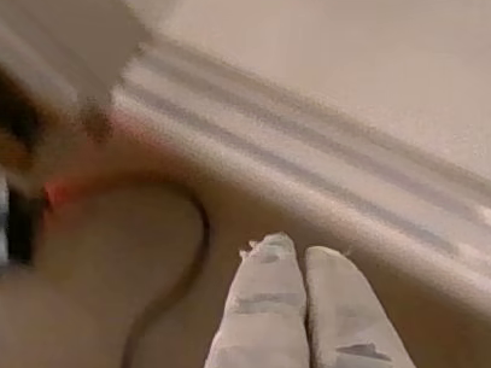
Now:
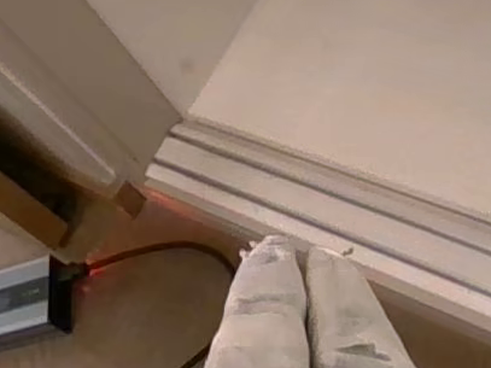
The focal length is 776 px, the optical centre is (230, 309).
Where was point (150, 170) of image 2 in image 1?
[117, 95]
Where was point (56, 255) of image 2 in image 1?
[14, 180]
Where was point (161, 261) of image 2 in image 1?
[127, 192]
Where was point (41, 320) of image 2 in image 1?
out of view
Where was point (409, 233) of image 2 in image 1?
[392, 187]
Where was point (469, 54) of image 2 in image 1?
out of view
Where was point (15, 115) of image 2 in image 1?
out of view
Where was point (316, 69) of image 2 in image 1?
out of view
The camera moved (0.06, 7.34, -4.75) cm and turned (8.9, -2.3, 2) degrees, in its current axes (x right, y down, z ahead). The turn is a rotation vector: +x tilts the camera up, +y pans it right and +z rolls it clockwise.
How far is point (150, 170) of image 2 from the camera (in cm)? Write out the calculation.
Match in image 1: (117, 95)
Lens distortion: small
Without the rotation = (117, 95) rotated by (-8.9, 2.3, -2) degrees = (146, 224)
Parallax in y = 224 − 170 = 54 px
Pixels from centre = 224 − 309 = -85 px
Depth = (focal length × move down − pixels from centre × move ahead) / parallax = (776 × 7.34 − (-85) × (-4.75)) / 54 = (5695.84 − 403.75) / 54 = 5292.09 / 54 = 98.0 cm
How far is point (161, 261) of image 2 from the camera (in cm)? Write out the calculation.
Match in image 1: (127, 192)
Lens distortion: small
Without the rotation = (127, 192) rotated by (-8.9, 2.3, -2) degrees = (158, 317)
Parallax in y = 317 − 261 = 56 px
Pixels from centre = 317 − 309 = 8 px
Depth = (focal length × move down − pixels from centre × move ahead) / parallax = (776 × 7.34 − 8 × (-4.75)) / 56 = (5695.84 − (-38)) / 56 = 5733.84 / 56 = 102.4 cm
